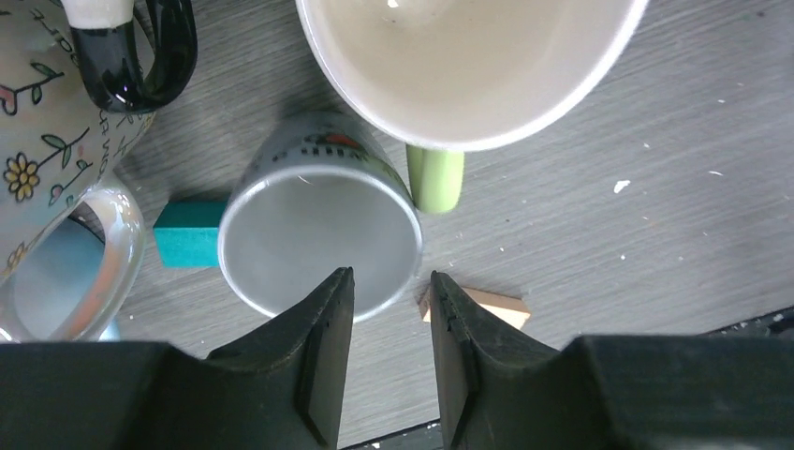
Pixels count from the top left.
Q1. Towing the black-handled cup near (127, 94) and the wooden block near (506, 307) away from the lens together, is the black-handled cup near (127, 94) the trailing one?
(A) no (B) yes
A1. (B)

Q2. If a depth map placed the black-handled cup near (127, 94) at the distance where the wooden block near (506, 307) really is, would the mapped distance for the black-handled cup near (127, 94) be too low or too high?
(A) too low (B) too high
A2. (B)

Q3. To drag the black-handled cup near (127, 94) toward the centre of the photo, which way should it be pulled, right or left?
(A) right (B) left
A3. (A)

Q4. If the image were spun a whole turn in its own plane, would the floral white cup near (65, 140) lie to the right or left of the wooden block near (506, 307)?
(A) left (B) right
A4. (A)

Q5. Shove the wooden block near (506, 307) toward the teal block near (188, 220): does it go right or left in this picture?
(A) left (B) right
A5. (A)

